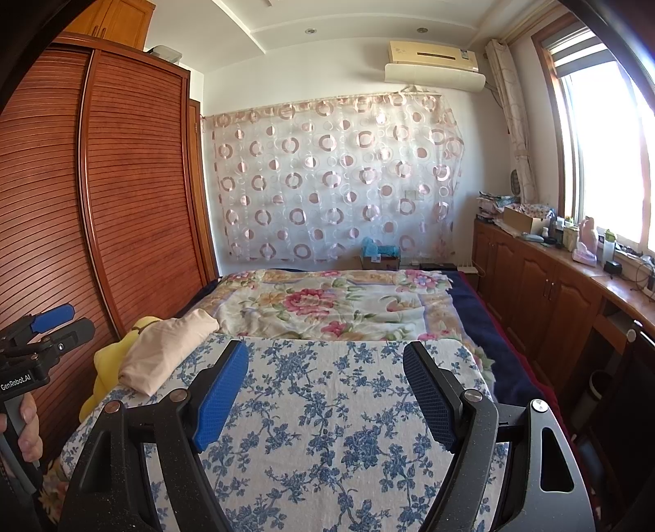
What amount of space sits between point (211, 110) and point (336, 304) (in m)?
2.14

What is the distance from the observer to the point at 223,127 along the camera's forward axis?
6.217 feet

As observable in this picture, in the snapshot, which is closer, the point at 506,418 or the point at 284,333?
the point at 506,418

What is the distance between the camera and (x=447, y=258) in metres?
2.11

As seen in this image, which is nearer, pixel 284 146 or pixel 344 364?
pixel 344 364

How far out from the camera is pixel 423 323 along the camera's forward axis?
3.347 ft

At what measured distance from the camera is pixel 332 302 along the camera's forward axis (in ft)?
4.18

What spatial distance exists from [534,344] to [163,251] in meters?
2.11

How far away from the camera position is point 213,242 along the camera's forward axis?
2328 millimetres

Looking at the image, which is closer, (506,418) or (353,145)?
(506,418)

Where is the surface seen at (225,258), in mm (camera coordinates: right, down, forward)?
(-985, -217, 2382)

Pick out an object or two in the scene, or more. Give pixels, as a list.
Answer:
- beige garment (168,352)
- yellow plush toy (109,368)

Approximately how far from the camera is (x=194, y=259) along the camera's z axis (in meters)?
1.30

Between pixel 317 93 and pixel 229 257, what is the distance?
5.688ft

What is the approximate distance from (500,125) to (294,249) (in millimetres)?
2301

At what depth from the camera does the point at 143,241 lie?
88.9 cm

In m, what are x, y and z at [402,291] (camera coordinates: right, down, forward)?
(0.405, 0.059, 1.308)

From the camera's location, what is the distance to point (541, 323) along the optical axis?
1082mm
